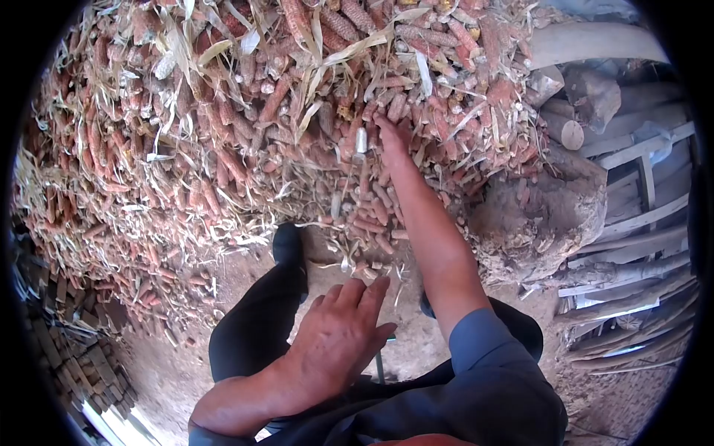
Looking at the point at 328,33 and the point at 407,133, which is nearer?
the point at 328,33

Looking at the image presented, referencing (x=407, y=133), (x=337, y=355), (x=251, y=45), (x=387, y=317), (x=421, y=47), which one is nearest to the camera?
(x=337, y=355)

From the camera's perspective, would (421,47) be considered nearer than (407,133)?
Yes

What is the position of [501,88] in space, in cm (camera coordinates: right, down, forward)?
(28.7, -27.3, 33.2)

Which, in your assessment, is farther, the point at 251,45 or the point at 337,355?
the point at 251,45

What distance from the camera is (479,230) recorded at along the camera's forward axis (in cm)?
63.6

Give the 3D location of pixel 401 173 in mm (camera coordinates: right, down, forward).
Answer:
(83, -98, 432)

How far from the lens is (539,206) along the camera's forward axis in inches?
20.71

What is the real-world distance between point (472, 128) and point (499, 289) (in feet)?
2.384

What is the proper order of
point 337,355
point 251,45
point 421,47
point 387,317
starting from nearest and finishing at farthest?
point 337,355 < point 251,45 < point 421,47 < point 387,317

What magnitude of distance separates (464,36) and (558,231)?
1.820 feet

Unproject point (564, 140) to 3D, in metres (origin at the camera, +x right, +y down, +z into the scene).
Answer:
(0.683, -0.278, 0.485)

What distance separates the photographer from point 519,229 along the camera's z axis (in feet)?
1.625

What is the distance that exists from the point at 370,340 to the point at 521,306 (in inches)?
40.56

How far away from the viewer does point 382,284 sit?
25.5 cm

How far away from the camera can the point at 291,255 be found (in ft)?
2.275

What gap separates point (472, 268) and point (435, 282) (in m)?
0.061

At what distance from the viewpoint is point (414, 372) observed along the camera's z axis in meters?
0.819

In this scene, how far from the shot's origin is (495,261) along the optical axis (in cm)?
65.4

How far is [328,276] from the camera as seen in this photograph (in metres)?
0.759

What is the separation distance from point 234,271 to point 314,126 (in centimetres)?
58.1

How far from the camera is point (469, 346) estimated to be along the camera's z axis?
21.9 cm

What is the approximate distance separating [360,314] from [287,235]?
1.746ft
